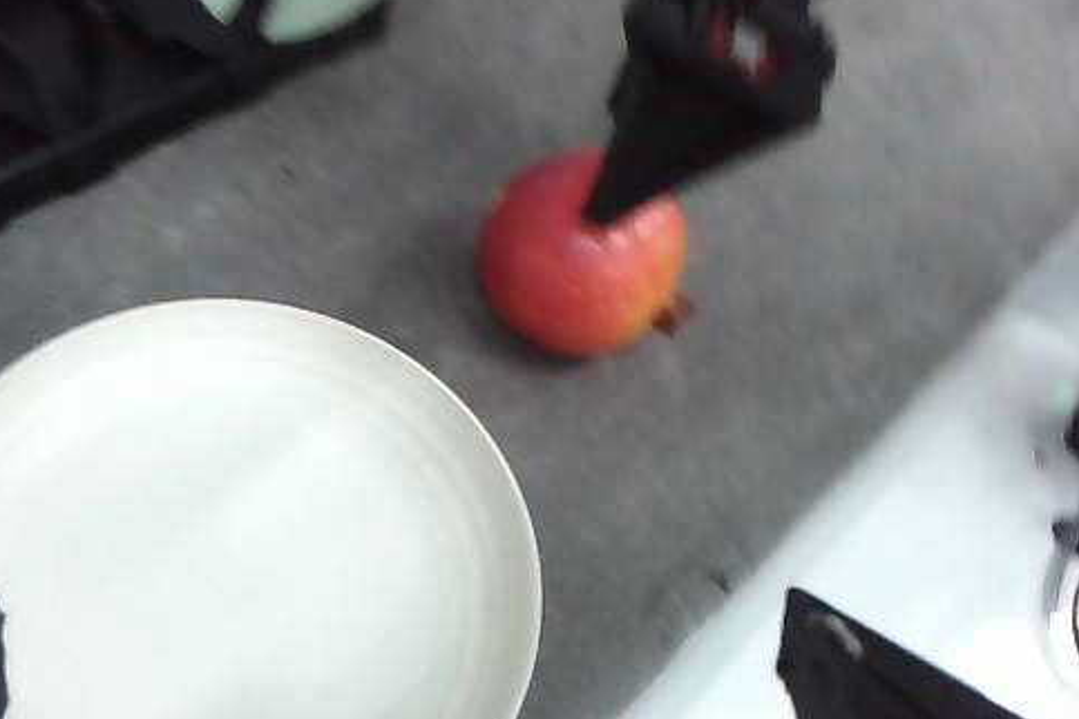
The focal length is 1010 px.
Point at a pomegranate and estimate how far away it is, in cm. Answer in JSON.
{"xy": [581, 284], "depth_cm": 38.5}
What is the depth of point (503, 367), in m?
0.422
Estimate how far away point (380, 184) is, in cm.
46.6
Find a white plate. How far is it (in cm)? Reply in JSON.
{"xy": [249, 537], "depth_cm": 35.3}
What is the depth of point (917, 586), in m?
0.400
